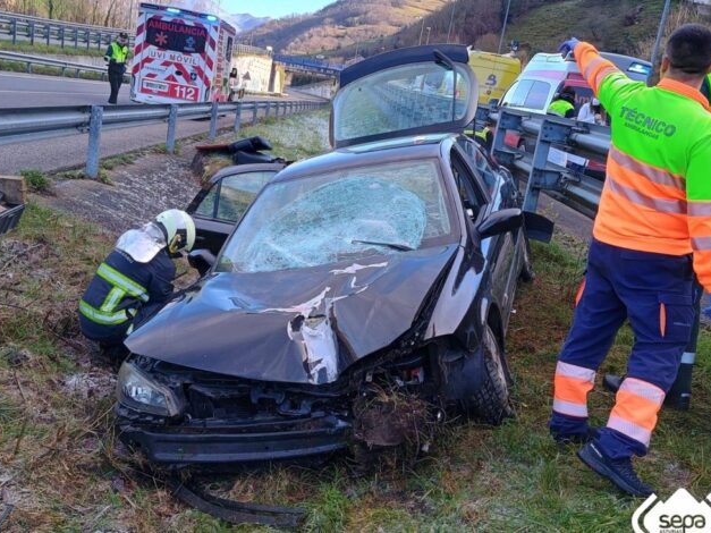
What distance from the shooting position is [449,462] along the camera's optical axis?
3.66 metres

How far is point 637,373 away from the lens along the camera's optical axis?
3.51 metres

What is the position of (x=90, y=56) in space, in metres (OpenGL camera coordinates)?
(-12.25, 9.71, -35.68)

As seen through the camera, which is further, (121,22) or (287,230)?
(121,22)

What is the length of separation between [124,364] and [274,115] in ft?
73.4

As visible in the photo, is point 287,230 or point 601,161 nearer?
point 287,230

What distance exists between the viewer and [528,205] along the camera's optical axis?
314 inches

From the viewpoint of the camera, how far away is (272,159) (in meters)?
8.71

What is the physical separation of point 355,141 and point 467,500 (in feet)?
12.9

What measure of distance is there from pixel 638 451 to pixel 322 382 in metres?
1.41

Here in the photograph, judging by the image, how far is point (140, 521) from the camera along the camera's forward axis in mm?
3195

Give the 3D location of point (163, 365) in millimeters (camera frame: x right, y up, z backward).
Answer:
(-887, -459, -3586)

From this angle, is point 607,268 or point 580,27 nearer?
point 607,268

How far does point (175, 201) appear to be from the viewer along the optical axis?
957 cm

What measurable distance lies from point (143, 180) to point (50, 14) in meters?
42.8

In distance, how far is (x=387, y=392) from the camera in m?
3.46

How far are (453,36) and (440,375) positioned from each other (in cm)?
7834

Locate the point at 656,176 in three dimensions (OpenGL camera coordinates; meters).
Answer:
(1.35, 0.40, -3.55)

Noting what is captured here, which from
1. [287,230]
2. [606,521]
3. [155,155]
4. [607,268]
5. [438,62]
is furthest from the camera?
[155,155]

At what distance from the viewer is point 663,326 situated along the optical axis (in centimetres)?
349

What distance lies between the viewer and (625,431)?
3.44 m

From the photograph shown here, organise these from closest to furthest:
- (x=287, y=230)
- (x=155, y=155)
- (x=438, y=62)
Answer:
(x=287, y=230) → (x=438, y=62) → (x=155, y=155)

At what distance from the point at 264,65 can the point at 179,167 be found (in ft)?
190
